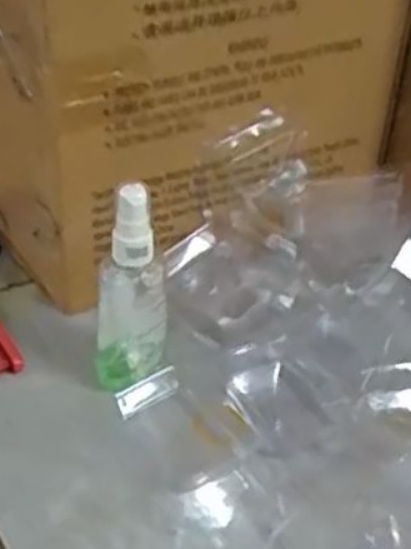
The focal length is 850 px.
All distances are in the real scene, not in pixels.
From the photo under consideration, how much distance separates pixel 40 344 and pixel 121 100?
16.9cm

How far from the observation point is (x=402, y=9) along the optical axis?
2.039 ft

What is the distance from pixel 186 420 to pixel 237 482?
0.057m

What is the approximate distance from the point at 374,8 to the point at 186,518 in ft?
1.210

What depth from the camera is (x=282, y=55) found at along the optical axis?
0.592m

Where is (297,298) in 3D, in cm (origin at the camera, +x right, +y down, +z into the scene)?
(6.6, 1.8, 60.6)

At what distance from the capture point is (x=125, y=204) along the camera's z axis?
47.5cm

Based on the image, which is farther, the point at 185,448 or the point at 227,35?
the point at 227,35

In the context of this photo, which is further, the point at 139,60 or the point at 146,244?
the point at 139,60

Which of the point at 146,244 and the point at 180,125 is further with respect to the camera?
the point at 180,125

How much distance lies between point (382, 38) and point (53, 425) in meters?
0.356

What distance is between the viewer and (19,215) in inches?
24.48

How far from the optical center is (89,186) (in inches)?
21.93

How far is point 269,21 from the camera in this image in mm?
570

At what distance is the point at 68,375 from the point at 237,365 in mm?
111

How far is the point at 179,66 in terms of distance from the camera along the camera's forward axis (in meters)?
0.554

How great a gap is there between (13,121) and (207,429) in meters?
0.246

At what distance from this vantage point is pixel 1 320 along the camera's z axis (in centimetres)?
58.7

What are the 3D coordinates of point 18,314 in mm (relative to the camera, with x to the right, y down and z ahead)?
(-134, 29, 601)

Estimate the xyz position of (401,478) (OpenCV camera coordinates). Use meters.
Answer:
(0.115, 0.119, 0.486)

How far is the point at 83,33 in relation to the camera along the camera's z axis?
20.36 inches
